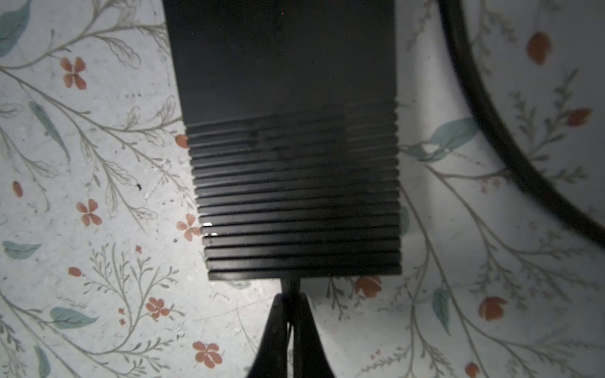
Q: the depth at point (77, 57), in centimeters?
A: 9.5 cm.
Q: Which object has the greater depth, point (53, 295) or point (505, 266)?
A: Point (53, 295).
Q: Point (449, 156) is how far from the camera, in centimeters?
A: 8.4 cm.
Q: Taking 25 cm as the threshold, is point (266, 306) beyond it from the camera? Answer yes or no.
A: No.
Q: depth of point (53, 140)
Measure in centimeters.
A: 10.4 cm.
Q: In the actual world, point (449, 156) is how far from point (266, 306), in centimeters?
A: 10.4 cm.
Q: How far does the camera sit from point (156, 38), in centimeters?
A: 9.0 cm.
